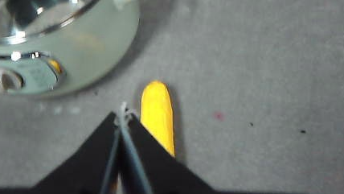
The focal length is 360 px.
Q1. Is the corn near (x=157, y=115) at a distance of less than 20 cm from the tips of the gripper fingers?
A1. no

